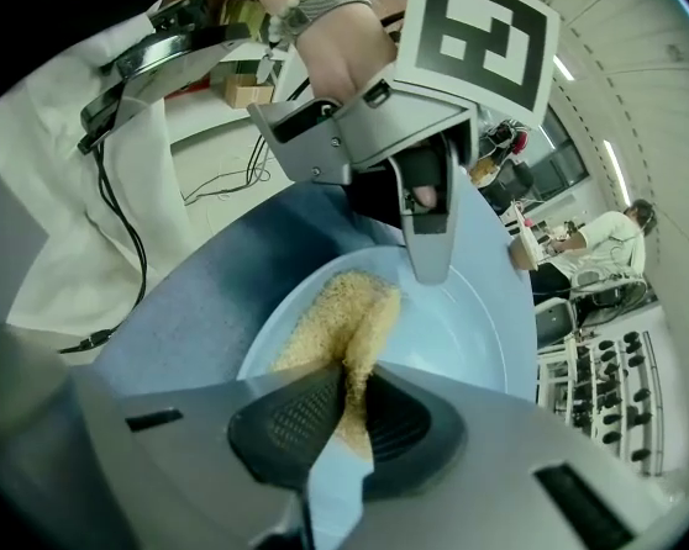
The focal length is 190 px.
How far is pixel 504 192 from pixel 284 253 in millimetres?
2469

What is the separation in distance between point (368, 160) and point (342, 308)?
9.0 centimetres

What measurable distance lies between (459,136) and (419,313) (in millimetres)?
145

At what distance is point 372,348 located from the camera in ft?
0.322

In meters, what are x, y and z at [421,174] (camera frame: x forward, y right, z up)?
(0.088, 0.042, 0.055)

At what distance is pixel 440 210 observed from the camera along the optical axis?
9.4 cm

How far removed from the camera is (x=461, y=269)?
0.802 ft

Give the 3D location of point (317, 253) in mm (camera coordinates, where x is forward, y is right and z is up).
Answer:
(143, -21, 17)

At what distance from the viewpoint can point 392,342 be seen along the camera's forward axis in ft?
0.483

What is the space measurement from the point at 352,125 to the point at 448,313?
185mm

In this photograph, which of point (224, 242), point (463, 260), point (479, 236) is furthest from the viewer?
point (479, 236)

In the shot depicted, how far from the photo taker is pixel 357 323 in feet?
0.390

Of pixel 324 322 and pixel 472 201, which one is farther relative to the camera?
pixel 472 201

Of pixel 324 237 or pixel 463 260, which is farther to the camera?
pixel 463 260

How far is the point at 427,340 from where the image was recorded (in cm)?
16.3

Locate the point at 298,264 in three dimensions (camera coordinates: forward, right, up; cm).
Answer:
(13.3, -3.4, 0.8)

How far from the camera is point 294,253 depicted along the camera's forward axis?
0.134 meters

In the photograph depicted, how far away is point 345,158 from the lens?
9.1 cm

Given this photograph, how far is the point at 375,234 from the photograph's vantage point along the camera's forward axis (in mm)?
181

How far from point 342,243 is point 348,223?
24 millimetres

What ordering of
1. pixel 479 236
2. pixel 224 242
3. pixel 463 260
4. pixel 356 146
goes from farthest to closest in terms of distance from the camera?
pixel 479 236 → pixel 463 260 → pixel 224 242 → pixel 356 146

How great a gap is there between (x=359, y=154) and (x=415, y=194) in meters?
0.038

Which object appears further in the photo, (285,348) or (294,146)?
(285,348)
